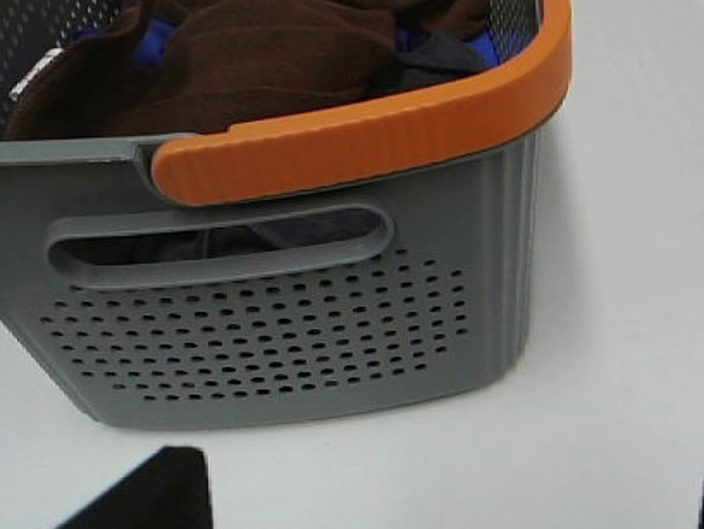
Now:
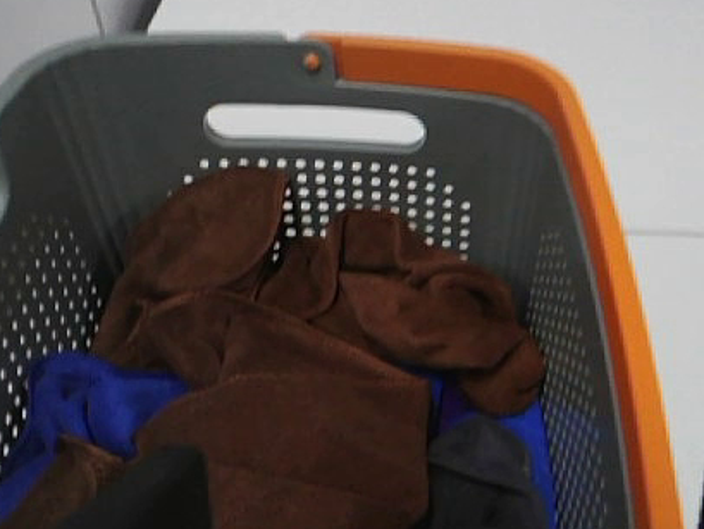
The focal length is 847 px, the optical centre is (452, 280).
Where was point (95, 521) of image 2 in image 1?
on the gripper
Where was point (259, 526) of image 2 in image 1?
[264, 53]
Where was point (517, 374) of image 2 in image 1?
[465, 4]
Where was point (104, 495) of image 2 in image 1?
on the gripper
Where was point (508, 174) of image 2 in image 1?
out of view
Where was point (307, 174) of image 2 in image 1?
out of view
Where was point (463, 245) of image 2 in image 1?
out of view
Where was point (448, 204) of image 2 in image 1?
out of view
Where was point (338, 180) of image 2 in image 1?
out of view
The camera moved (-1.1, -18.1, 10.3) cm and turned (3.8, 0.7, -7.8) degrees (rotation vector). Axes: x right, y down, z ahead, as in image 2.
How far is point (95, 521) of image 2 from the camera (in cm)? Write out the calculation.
Match in image 1: it moves with the camera, so can't triangulate
Depth ≈ 9.4 cm
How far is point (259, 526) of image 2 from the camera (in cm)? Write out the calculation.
Match in image 1: (264, 53)
Lens distortion: small
Without the rotation = (264, 53) rotated by (-3.8, -0.7, 7.8) degrees = (285, 88)
Shift in y = 88 − 526 = -438 px
Pixels from centre = 88 − 280 = -192 px
Depth = (focal length × move down − pixels from centre × move ahead) ÷ shift = (847 × (-18.1) − (-192) × 10.3) ÷ (-438) = (-15330.7 − (-1977.6)) ÷ (-438) = -13353.1 ÷ (-438) = 30.5 cm
